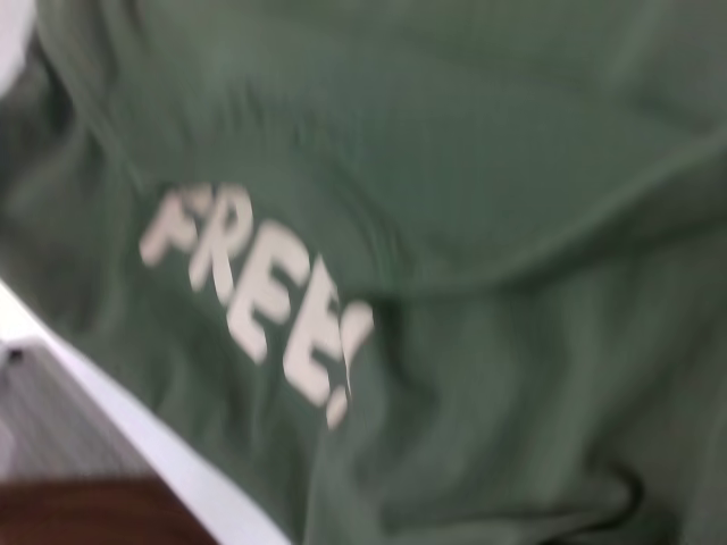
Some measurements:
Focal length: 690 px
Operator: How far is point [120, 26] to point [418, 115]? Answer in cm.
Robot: ~25.3 cm
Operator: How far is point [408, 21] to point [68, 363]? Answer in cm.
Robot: ~29.7 cm
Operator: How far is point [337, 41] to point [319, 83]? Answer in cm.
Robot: ~2.1 cm
